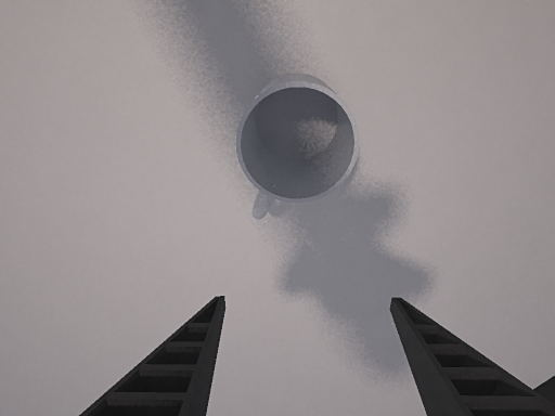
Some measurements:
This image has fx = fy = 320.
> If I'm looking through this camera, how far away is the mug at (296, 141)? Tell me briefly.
The mug at (296, 141) sits 28.4cm from the camera.
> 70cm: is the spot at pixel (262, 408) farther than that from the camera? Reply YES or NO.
NO
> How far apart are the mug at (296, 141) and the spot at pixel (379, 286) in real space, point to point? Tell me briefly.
From the mug at (296, 141) to the spot at pixel (379, 286) it is 19.2cm.
